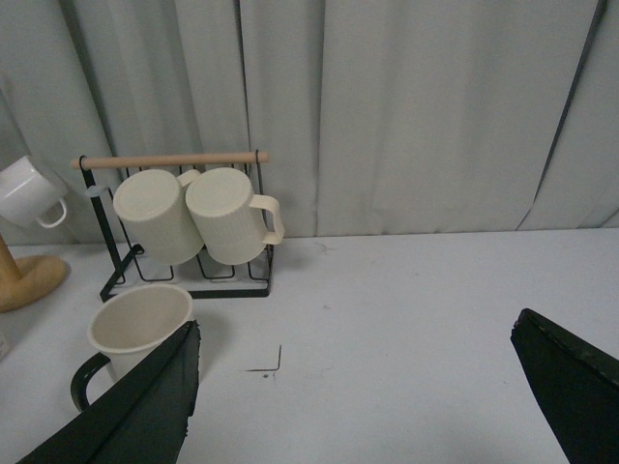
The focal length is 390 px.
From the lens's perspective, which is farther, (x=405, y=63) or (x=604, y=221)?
(x=604, y=221)

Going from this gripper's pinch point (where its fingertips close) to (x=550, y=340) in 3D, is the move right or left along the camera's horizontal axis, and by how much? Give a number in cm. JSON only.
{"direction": "right", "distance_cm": 4.5}

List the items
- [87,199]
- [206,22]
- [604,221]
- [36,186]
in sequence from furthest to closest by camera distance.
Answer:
[604,221] > [87,199] > [36,186] > [206,22]

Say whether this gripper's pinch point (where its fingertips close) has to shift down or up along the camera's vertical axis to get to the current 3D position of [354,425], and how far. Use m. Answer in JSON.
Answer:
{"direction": "down", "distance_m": 0.153}

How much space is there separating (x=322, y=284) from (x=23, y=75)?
1.518 feet

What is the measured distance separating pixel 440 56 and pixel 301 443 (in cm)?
46.2

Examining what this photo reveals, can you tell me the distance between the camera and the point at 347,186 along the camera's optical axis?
0.576m

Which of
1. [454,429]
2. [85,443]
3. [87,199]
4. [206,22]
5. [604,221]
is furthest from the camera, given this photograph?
[604,221]

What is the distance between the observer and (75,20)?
46.6 cm

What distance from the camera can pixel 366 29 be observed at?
0.451 m

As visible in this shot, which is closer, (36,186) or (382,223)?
(36,186)

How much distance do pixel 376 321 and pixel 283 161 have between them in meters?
0.253

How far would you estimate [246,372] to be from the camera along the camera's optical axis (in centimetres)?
40.9

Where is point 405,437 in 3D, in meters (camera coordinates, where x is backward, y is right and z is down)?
(-0.344, 0.086, 0.180)

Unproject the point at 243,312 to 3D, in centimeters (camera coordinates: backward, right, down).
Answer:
(-48.9, -8.5, 9.7)

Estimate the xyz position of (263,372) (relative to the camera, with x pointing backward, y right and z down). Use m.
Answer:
(-0.408, -0.049, 0.144)

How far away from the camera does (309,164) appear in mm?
554

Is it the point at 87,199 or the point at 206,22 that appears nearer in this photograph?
the point at 206,22

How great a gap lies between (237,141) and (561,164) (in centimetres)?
46.5

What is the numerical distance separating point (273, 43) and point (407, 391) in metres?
0.417

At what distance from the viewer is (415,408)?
369 millimetres

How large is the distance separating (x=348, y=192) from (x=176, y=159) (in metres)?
0.251

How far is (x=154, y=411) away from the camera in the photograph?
0.076 m

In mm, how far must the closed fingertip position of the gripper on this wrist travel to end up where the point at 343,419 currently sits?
300

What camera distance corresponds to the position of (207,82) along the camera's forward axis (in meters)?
0.477

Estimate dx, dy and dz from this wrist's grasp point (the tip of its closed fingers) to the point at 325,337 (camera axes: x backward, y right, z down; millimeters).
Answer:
(-350, 10, 96)

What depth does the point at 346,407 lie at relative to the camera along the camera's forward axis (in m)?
0.371
